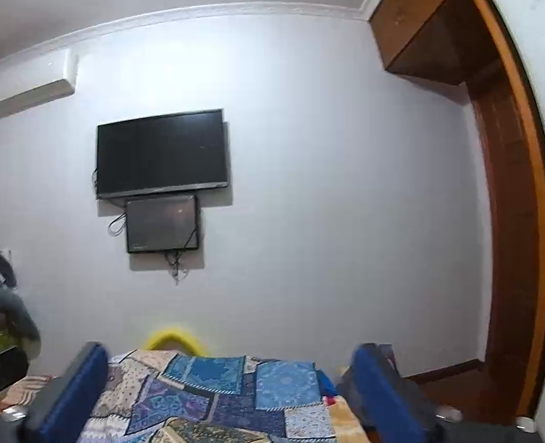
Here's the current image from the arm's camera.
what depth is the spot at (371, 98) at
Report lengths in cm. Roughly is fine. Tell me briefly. The spot at (371, 98) lies at roughly 182 cm from the camera.
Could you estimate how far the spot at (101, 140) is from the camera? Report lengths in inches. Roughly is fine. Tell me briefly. The range from the camera to the spot at (101, 140) is 61 in.
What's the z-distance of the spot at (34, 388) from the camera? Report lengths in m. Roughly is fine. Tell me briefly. Looking through the camera, the spot at (34, 388) is about 0.87 m away.
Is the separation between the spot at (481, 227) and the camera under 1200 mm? No
